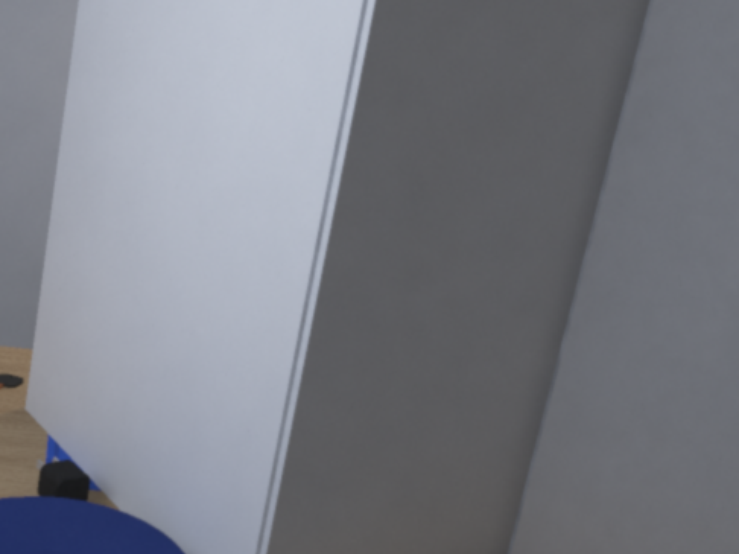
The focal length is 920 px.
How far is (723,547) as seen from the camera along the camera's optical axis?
0.71 metres

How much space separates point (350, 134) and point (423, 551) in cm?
30.6

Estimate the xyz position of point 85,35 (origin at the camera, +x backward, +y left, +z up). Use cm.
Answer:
(-72.3, 22.8, 19.4)

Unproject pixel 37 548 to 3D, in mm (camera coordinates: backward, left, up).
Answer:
(-586, 217, -177)

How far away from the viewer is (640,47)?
2.058 ft

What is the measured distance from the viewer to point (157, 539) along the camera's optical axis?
601 mm

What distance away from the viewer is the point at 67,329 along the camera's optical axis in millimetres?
740

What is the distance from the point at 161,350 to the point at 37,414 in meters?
0.23

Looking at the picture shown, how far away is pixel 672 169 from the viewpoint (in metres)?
0.64

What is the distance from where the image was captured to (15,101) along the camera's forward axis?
1121 mm

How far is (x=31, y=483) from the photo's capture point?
2.221ft

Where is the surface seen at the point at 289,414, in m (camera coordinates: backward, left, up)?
(-0.525, 0.046, -0.079)

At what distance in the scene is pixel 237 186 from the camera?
56.0cm

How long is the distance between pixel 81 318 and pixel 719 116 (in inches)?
19.40

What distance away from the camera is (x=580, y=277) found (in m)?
0.66
